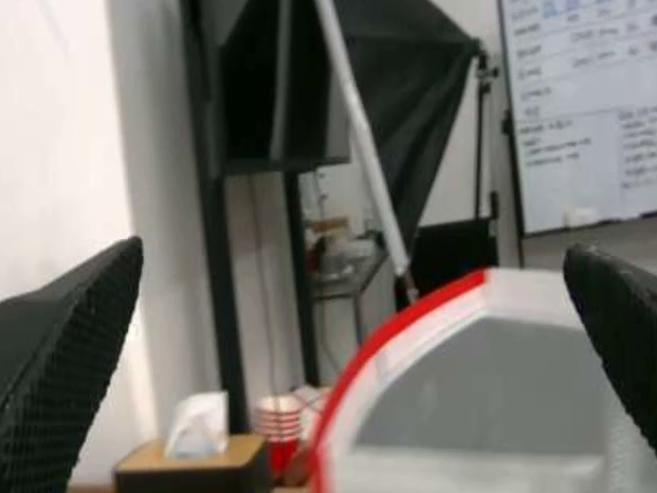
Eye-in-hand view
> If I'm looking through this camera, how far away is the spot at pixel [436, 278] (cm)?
approx. 270.6 cm
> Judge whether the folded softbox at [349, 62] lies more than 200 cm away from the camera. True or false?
false
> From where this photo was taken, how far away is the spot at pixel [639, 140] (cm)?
approx. 229.9 cm
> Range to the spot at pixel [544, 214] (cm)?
approx. 240.4 cm
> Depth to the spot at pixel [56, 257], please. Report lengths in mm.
approx. 893 mm
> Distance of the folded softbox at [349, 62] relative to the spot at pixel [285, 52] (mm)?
approx. 201 mm
